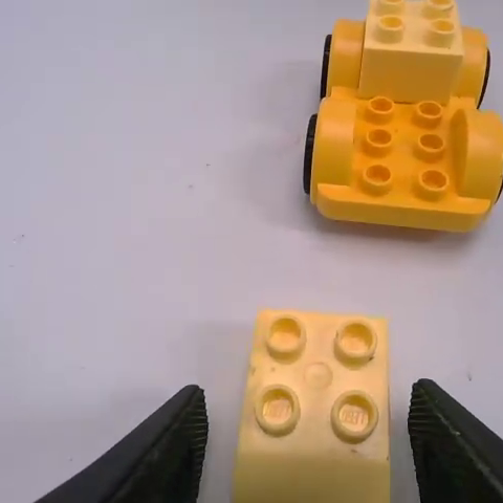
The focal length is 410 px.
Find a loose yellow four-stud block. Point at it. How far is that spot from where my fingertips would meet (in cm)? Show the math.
Where the fingertips would meet: pixel (309, 403), depth ≈ 9.5 cm
Loose yellow four-stud block: pixel (319, 456), depth ≈ 8.3 cm
Ahead = object depth - fingertip depth = 8.3 - 9.5 = -1.2 cm
Right of the fingertips ≈ 0.2 cm
Down from the fingertips ≈ 0.6 cm
Total distance = √(ahead² + right² + down²) = √((-1.2)² + 0.2² + 0.6²) = 1.4 cm
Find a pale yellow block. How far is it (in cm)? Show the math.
Position in the image: (409, 65)
Edge pixels: (362, 51), (463, 51)
Apparent span = 463 - 362 = 101 px
Physical span ≈ 3.2 cm
Distance from the camera = focal length × physical span / apparent span = 410 × 3.2 / 101 = 13.0 cm
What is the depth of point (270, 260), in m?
0.133
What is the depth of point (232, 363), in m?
0.115
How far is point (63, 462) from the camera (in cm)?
10.1
